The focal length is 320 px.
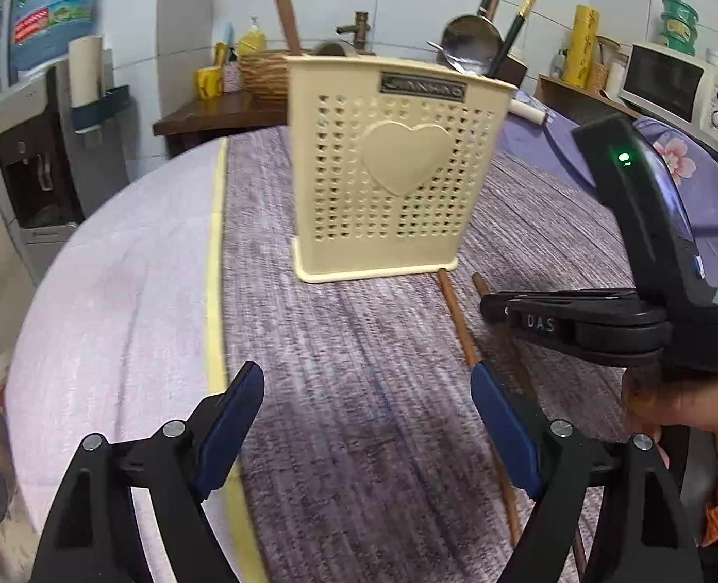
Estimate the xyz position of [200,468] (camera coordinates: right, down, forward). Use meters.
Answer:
(-0.039, 0.044, 0.063)

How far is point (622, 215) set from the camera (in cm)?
8.7

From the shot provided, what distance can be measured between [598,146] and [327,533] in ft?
0.672

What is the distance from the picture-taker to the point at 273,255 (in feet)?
0.831

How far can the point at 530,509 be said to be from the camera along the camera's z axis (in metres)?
0.120

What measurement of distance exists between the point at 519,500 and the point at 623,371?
0.147 m

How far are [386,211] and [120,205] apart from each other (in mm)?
330

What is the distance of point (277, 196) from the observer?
0.321 m

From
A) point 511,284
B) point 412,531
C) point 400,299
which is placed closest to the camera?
point 412,531

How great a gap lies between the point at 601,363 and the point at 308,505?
0.140 metres

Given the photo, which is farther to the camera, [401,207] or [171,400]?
[401,207]

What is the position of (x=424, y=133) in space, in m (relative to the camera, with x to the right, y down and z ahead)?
(0.038, -0.092, 0.166)

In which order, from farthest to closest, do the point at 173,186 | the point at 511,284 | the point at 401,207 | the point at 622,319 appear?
the point at 173,186, the point at 511,284, the point at 401,207, the point at 622,319

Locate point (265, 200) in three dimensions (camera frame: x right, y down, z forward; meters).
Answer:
(-0.098, -0.095, 0.314)

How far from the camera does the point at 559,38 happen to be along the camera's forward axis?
78.0 cm

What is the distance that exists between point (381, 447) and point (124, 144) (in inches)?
40.32

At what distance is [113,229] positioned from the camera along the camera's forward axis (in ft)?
0.865

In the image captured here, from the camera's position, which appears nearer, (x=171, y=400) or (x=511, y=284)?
(x=171, y=400)

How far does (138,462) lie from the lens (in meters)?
0.061

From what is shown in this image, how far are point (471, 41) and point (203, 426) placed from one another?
26.4 centimetres

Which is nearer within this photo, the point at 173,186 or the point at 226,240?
the point at 226,240

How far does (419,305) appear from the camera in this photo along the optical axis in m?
0.224

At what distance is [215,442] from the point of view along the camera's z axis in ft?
0.241
